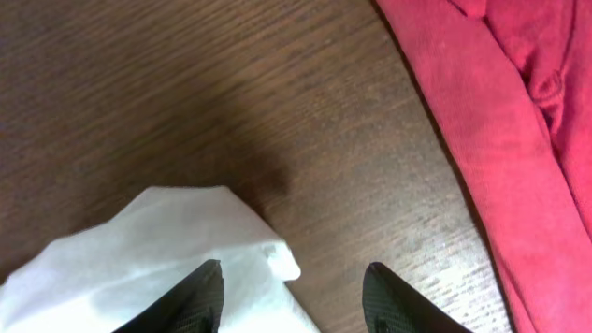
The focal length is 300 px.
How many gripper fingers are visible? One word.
Two
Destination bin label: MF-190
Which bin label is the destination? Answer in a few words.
Bin MF-190
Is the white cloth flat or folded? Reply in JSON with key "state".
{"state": "folded"}
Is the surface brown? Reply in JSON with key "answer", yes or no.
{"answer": "yes"}
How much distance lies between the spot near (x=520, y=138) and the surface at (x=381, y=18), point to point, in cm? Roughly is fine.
The distance is about 8 cm.
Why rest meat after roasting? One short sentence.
Resting helps the meat keep its juices when it is cut.
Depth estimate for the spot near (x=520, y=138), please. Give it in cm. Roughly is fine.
Estimated at 12 cm.
